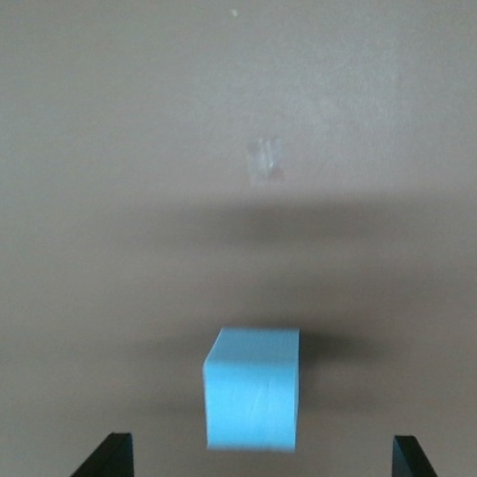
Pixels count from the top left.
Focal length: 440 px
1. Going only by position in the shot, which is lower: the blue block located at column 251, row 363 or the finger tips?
the finger tips
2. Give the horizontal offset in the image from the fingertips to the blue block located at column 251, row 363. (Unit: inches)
0.5in left
